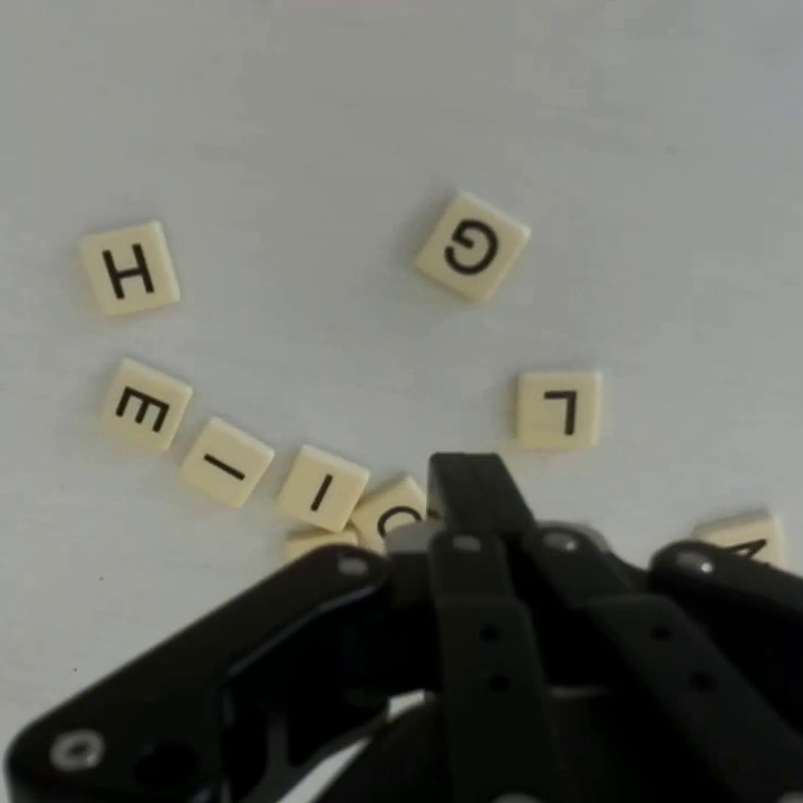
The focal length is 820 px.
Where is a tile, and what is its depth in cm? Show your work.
Position in the image: (475, 243)
Edges: (448, 287), (497, 209)
Size in pixels = √((497 - 448)² + (287 - 209)²) = 92 px
Physical size ≈ 2.0 cm
Distance from the camera = focal length · physical size / size in pixels = 820 · 2.0 / 92 = 17.8 cm
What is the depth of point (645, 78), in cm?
16.6
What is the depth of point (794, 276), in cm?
18.0
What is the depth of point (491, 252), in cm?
17.8
